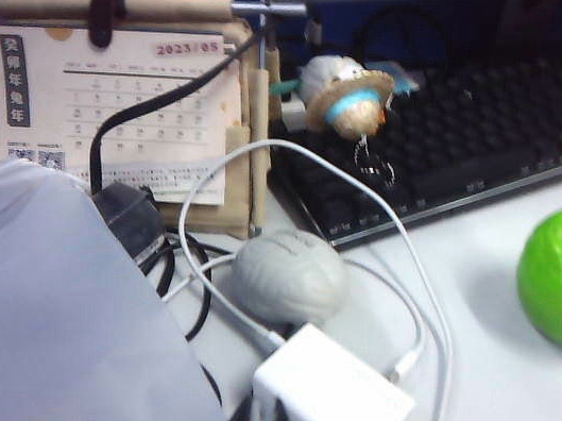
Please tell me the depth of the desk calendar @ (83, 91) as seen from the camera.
33.7 centimeters
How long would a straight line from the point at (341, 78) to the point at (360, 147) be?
5.6 centimeters
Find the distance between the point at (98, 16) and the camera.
31.7 centimeters
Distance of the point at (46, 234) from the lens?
27.9 centimeters
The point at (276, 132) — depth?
40.3 centimeters
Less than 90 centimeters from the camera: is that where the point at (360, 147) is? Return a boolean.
true
